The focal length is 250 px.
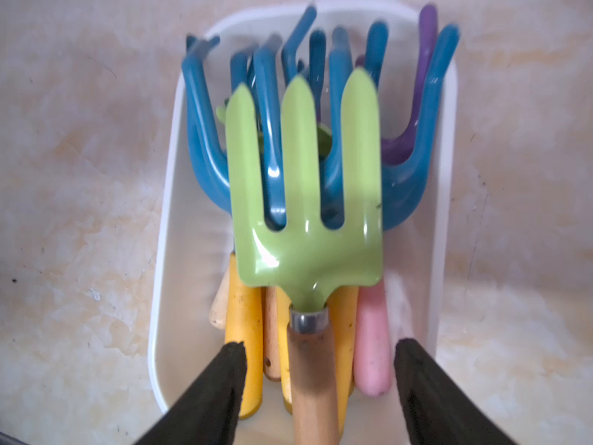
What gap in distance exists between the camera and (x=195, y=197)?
0.177m

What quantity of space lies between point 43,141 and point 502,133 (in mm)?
445

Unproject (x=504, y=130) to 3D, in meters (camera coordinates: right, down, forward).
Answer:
(0.149, -0.061, 0.164)

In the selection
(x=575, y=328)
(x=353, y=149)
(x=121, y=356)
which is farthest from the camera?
(x=121, y=356)

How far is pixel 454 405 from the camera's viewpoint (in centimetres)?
6.1

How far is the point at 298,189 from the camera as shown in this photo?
115 mm

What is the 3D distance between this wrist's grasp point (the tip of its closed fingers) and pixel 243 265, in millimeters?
54

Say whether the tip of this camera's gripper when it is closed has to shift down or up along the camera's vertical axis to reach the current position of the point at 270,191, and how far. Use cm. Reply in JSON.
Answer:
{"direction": "up", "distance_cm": 6.3}

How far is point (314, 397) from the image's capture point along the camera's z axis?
0.396ft

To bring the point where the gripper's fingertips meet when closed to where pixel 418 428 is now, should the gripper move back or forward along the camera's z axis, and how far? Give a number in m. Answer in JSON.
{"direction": "back", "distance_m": 0.018}

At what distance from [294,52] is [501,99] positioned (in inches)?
6.17

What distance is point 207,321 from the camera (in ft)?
0.640

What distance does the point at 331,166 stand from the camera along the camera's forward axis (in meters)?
0.114

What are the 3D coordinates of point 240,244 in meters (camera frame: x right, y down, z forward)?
(-0.027, 0.010, 0.125)

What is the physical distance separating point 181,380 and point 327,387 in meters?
0.104

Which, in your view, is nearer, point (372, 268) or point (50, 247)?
point (372, 268)

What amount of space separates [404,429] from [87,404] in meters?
0.301

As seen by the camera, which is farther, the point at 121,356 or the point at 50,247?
the point at 50,247

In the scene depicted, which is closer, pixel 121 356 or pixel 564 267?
pixel 564 267

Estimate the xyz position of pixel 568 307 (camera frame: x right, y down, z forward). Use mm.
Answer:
(180, 53, 150)

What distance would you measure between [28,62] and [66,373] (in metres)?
0.323

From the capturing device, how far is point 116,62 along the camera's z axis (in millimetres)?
272

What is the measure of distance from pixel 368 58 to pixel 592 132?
0.168 meters

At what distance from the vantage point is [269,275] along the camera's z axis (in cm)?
12.2

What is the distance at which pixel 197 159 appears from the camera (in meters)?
0.150

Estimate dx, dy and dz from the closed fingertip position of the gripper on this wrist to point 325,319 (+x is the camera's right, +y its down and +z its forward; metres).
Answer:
(0.005, -0.007, 0.023)

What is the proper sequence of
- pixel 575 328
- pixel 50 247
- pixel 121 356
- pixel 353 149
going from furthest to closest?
pixel 50 247
pixel 121 356
pixel 575 328
pixel 353 149
